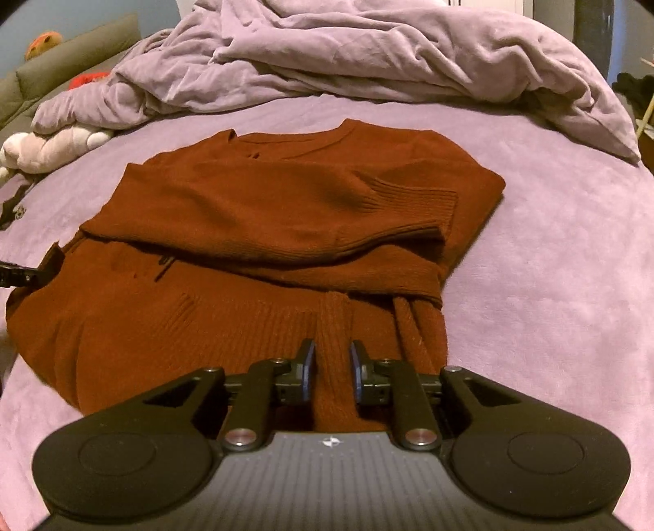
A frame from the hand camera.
The distance from the camera to the surface at (124, 173) is thirty-six centimetres.
The real-world distance between the surface at (420, 23) and the surface at (107, 311) is approximately fifty-five centimetres.
The depth of the surface at (115, 163) is forty-eight centimetres.
